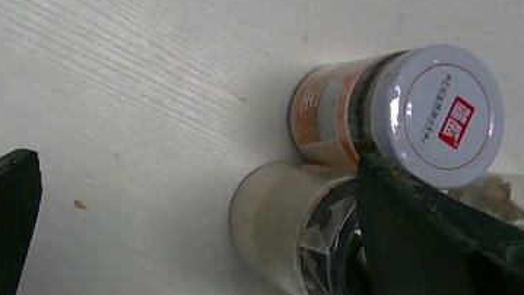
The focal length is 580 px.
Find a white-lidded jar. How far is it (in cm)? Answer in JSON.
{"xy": [422, 108], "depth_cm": 23.5}
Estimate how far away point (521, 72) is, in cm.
37.2
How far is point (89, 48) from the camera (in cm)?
28.7
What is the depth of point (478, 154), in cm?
24.2
